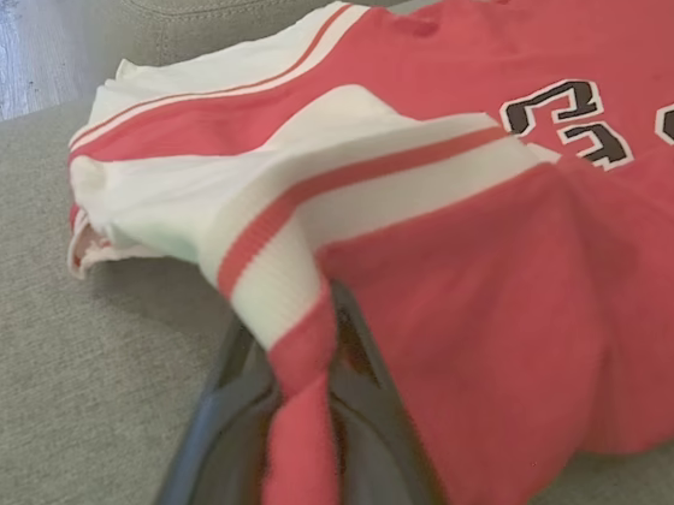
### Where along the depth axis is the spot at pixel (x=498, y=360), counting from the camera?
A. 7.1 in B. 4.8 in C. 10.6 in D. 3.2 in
B

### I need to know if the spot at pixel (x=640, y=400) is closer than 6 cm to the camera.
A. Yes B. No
B

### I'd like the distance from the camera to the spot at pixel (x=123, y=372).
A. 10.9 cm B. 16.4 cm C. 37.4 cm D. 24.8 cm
B

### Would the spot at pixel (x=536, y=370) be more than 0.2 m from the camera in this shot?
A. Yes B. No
B

